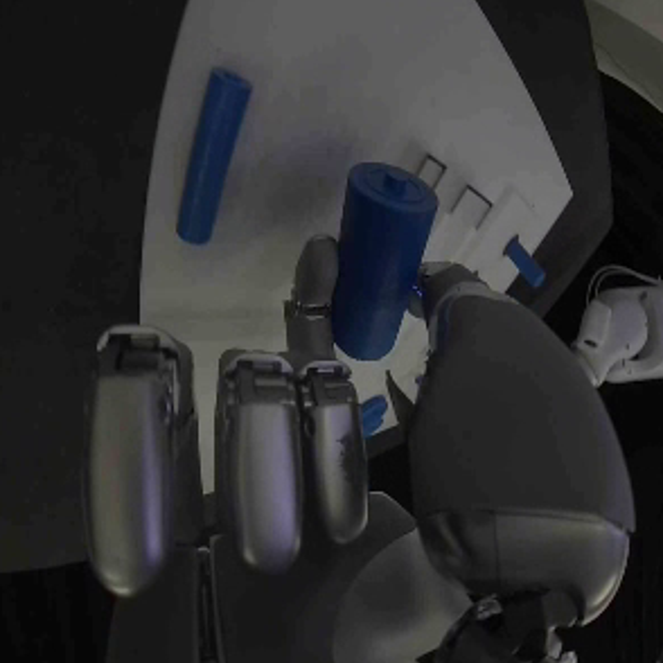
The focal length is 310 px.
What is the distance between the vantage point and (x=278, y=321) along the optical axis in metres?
0.177

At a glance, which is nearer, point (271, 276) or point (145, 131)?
point (145, 131)

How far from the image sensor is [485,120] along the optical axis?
15.1cm

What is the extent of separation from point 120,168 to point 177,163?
0.88 inches

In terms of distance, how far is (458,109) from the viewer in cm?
13.9

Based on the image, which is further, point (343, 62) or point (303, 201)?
point (303, 201)

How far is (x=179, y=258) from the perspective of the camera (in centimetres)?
12.2

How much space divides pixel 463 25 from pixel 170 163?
0.457 feet

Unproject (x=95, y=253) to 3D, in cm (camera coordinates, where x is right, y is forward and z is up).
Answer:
(-9.9, 10.5, 2.5)

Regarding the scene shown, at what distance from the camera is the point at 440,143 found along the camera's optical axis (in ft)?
0.489

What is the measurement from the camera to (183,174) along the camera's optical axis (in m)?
0.101

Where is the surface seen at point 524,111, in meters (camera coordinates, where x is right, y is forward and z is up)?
(0.130, 0.160, 0.122)

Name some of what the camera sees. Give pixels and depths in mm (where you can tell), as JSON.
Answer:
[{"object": "slim blue rod", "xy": [208, 154], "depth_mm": 88}, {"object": "short blue cylinder", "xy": [375, 255]}]

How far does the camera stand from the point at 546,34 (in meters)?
0.126

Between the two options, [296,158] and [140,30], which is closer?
[140,30]

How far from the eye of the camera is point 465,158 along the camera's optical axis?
165mm

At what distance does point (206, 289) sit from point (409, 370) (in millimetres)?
250

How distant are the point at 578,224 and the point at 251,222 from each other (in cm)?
47.6
